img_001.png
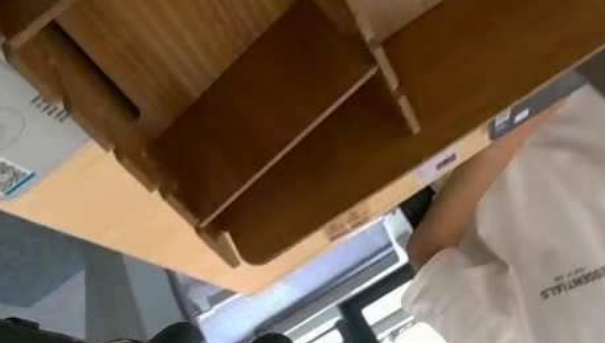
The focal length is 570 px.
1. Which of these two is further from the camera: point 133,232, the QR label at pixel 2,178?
point 133,232
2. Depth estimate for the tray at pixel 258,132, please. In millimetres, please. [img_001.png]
approximately 242mm
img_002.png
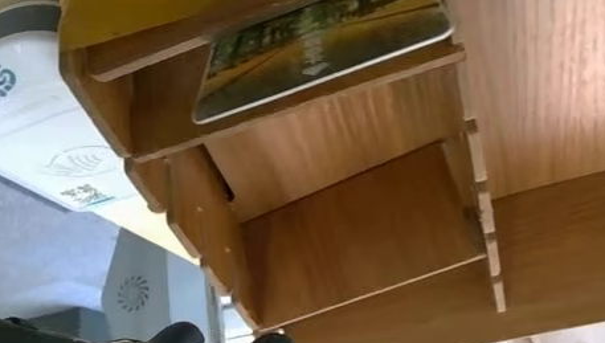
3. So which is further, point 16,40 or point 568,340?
point 568,340
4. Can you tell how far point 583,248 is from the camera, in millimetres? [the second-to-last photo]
approximately 763mm
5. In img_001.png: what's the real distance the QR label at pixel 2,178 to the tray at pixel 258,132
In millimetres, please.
approximately 142mm
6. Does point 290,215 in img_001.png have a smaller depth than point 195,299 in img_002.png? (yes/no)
yes
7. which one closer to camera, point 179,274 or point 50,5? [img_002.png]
point 50,5
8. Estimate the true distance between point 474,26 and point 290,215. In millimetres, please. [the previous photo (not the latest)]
approximately 115mm
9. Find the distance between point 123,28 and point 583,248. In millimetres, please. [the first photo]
approximately 712mm
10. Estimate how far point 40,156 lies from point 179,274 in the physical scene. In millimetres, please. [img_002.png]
approximately 1111mm
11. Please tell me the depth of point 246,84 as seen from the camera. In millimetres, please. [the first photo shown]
approximately 251mm
